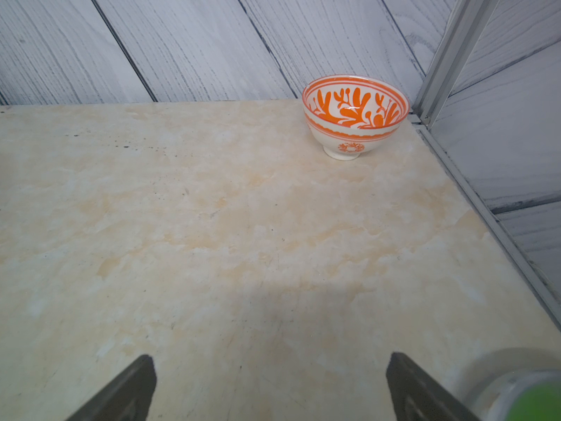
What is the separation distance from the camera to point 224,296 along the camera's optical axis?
0.600 feet

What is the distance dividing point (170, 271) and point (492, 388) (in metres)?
0.242

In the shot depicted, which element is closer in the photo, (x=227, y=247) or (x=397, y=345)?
(x=397, y=345)

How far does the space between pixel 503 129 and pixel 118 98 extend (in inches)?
21.10

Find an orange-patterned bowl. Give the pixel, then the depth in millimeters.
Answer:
(355,109), 309 millimeters

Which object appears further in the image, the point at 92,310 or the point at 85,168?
the point at 85,168

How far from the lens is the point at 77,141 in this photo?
0.967 ft

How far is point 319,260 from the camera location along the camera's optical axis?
0.207 m

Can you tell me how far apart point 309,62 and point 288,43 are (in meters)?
0.040

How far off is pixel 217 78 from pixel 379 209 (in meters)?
0.306

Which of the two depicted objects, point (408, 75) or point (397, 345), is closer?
point (397, 345)

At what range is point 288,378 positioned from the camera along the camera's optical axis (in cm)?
15.3

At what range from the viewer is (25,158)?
0.272m

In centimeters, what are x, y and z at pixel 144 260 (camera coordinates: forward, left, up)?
(19.9, 11.7, -4.0)

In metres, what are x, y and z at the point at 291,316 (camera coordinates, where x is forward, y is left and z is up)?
(0.176, -0.008, -0.075)

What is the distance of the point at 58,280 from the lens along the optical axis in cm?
18.4

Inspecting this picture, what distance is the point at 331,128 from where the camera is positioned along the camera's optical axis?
25.3cm

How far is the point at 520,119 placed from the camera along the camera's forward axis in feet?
0.905
